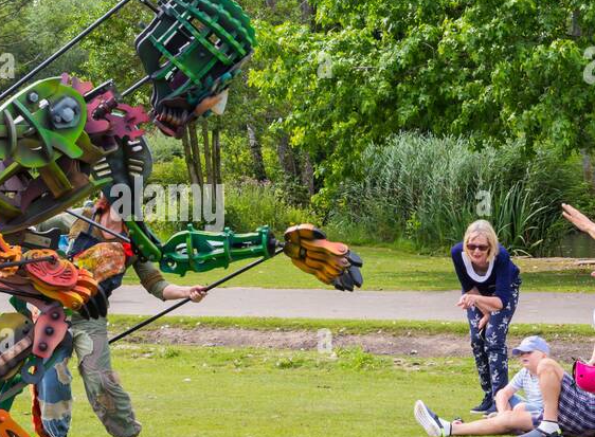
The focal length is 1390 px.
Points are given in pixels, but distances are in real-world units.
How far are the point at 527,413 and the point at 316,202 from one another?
22395 millimetres

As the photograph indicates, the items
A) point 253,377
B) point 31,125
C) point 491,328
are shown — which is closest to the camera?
point 31,125

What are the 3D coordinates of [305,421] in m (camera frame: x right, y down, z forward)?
(0.07, 1.78, 12.14)

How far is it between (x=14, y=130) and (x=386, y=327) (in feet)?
33.2

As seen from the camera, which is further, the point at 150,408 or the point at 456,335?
the point at 456,335

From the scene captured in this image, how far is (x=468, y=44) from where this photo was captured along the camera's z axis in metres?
26.0

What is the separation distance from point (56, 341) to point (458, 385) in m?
6.62

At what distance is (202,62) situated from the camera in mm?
9613

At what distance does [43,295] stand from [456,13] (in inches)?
802

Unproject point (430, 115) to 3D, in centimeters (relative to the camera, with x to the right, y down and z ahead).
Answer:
(259, -202, 2774)

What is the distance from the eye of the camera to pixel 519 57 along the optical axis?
25374mm

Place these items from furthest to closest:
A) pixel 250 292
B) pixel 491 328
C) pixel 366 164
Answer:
pixel 366 164 > pixel 250 292 > pixel 491 328

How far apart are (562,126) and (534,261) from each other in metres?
5.29

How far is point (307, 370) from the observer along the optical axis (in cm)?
1586

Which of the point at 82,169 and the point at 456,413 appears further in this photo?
the point at 456,413

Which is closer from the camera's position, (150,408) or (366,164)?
(150,408)

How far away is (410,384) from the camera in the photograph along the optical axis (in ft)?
48.3

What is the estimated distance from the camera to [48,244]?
987 cm

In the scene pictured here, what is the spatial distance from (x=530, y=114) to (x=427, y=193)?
9.46 m

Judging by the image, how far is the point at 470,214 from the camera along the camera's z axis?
33290 mm

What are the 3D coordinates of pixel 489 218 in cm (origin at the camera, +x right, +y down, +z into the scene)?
(438, 1, 3239)

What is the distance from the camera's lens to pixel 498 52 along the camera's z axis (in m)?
25.9

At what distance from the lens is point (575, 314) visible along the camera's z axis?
19955 mm
